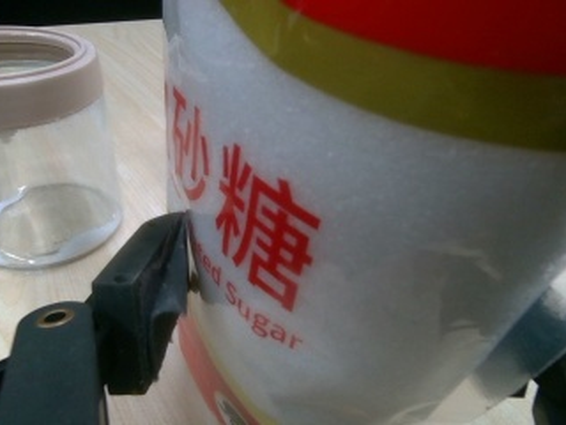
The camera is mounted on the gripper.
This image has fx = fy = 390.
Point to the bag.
x=421, y=222
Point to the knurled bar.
not in view
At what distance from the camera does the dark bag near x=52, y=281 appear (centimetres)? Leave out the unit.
no dark bag in view
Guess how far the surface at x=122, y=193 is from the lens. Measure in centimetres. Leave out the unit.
23.7
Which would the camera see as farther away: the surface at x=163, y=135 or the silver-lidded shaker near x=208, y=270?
not in this picture
